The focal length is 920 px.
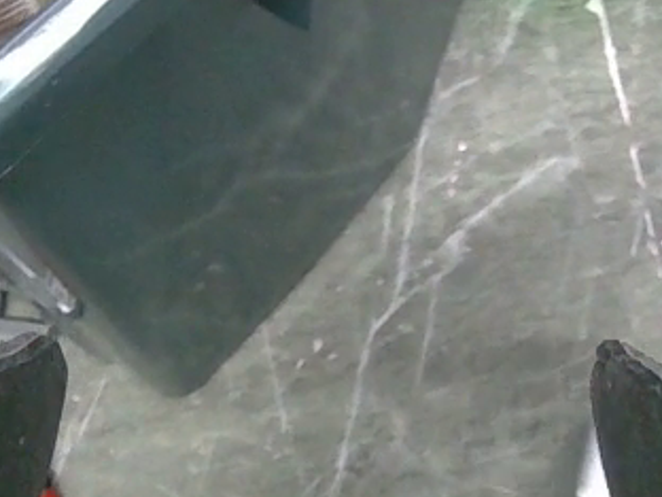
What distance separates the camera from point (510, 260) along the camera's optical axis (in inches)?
19.82

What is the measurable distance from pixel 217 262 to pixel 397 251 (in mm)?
185

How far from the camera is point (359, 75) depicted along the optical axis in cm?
33.2

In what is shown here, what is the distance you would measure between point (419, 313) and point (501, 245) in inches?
2.43

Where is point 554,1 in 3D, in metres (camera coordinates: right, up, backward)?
(0.141, 0.155, -0.567)

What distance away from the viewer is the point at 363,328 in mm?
488

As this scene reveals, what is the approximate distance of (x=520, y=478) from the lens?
461 mm

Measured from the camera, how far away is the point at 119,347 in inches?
13.23

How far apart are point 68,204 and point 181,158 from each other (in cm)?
4.4

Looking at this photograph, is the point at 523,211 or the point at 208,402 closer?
the point at 208,402

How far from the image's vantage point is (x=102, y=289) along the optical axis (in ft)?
0.855

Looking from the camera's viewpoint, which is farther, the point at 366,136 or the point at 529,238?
the point at 529,238

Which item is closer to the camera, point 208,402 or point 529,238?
point 208,402

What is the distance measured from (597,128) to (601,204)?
50 millimetres

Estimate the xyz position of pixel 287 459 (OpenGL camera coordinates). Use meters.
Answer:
(-0.021, -0.106, -0.463)

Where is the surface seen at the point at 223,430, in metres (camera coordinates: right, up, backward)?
(-0.054, -0.092, -0.468)

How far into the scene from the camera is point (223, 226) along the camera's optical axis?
1.032 feet

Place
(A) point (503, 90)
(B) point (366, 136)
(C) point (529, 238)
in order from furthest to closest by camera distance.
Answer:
1. (A) point (503, 90)
2. (C) point (529, 238)
3. (B) point (366, 136)

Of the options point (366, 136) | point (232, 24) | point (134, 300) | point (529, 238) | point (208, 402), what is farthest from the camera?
point (529, 238)

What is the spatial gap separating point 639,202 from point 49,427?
1.438 ft

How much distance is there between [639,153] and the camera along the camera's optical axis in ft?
1.736

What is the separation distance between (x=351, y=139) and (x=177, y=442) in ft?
0.611

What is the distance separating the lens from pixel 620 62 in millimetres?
552
